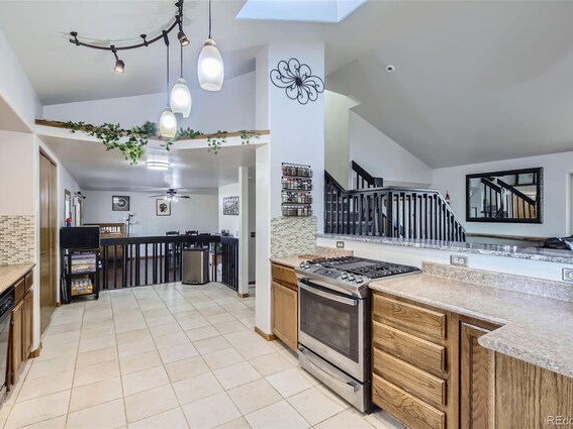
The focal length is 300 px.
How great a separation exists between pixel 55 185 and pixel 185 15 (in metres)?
3.16

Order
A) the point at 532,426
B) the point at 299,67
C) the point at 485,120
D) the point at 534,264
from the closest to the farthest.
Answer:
the point at 532,426, the point at 534,264, the point at 299,67, the point at 485,120

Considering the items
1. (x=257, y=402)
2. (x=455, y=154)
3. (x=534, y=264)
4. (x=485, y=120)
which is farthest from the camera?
(x=455, y=154)

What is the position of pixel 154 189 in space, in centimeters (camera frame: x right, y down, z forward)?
(-387, -74, 876)

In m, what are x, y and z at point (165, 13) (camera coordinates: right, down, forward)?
(-0.92, -1.53, 2.28)

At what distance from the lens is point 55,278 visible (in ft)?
14.1

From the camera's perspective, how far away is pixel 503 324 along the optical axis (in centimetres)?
135

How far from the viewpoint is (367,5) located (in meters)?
2.87

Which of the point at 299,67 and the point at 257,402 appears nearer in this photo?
the point at 257,402

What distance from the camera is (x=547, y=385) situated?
1072 mm

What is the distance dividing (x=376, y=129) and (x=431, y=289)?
4589 millimetres

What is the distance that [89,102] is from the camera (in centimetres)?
384

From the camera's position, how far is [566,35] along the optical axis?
3074 millimetres

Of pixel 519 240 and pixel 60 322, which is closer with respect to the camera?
pixel 60 322

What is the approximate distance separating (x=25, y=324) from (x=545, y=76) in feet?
19.8

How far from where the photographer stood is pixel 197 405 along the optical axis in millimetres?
2170

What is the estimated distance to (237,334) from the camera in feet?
11.2

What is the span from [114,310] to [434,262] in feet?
13.8

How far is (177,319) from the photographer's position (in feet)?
12.7

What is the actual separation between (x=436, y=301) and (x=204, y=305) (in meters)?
3.58

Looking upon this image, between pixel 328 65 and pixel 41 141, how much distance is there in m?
3.53

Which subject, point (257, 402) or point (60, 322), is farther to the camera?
point (60, 322)

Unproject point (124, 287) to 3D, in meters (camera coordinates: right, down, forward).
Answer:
(-2.94, 1.32, 5.45)
